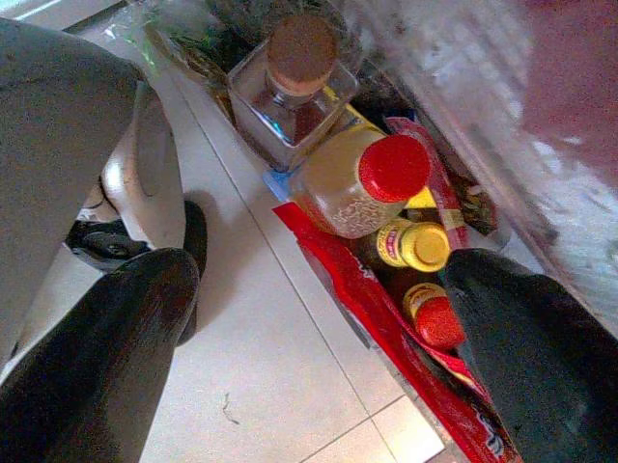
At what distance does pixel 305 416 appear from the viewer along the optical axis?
0.606 metres

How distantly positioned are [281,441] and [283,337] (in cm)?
15.7

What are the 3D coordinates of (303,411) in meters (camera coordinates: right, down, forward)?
(-0.009, 0.287, 0.606)

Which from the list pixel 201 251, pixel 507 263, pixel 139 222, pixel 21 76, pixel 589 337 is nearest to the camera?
pixel 589 337

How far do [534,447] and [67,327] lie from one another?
0.271 feet

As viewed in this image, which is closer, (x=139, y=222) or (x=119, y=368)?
(x=119, y=368)

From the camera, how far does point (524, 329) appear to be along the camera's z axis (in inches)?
2.67

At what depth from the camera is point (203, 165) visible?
58.8cm

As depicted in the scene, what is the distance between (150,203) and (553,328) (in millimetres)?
236

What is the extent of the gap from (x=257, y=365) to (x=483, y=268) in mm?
567

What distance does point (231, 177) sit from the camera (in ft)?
1.940

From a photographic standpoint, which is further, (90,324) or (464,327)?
(464,327)

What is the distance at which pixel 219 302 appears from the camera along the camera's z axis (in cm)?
58.7

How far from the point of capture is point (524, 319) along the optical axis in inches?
2.68

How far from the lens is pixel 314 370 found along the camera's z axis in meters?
0.606

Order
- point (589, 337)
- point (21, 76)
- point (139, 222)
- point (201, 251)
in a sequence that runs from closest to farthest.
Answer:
point (589, 337) → point (21, 76) → point (139, 222) → point (201, 251)

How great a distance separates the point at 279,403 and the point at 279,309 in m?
0.147

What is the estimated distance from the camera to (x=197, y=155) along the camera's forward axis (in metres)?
0.587

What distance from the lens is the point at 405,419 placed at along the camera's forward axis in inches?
24.19

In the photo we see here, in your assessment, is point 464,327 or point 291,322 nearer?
point 464,327

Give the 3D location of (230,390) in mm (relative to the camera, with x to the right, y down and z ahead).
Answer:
(-121, 252, 599)

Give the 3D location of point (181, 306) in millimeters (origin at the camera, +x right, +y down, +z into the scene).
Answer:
(-30, 19, 90)

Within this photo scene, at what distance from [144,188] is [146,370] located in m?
0.186
